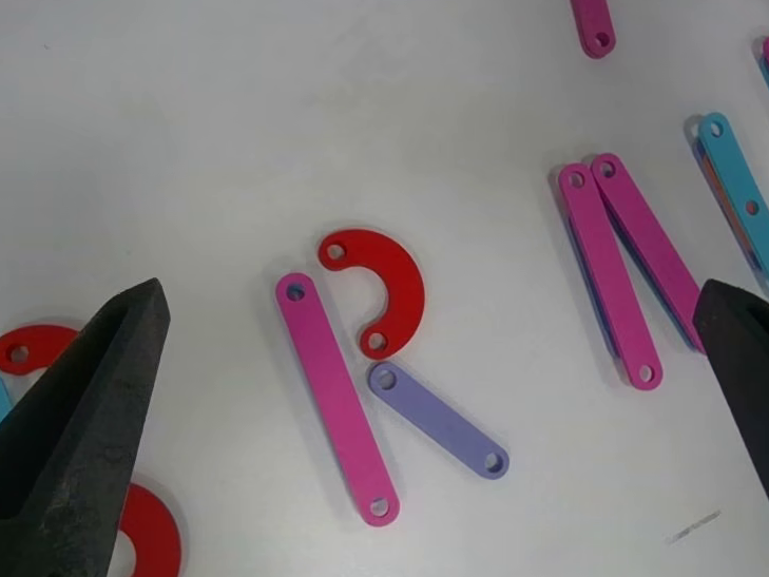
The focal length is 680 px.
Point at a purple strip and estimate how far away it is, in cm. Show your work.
Position in the image: (439, 423)
Edges: (371, 367), (505, 473)
Size in pixels = √((505 − 371)² + (473 − 367)²) = 171 px
Actual size ≈ 9.0 cm
Depth = focal length × actual size / size in pixels = 680 × 9.0 / 171 = 35.8 cm
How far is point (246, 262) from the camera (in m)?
0.344
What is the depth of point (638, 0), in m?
0.403
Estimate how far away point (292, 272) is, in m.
0.335
